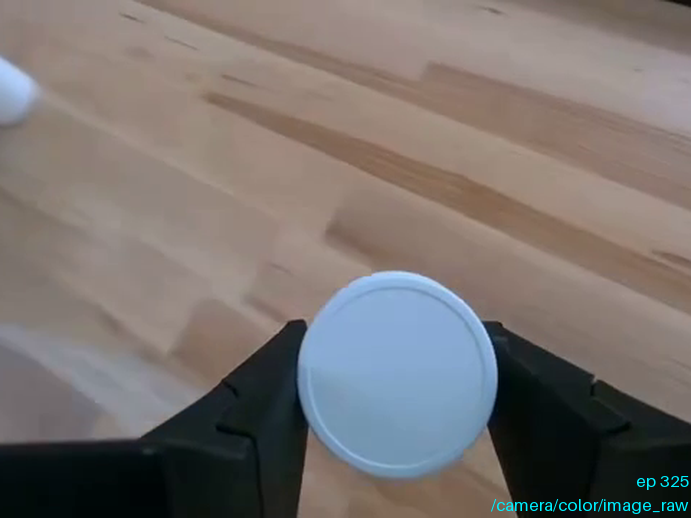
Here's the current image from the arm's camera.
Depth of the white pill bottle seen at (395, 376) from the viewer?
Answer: Roughly 0.082 m from the viewpoint.
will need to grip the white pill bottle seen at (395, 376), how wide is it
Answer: Probably around 0.035 m.
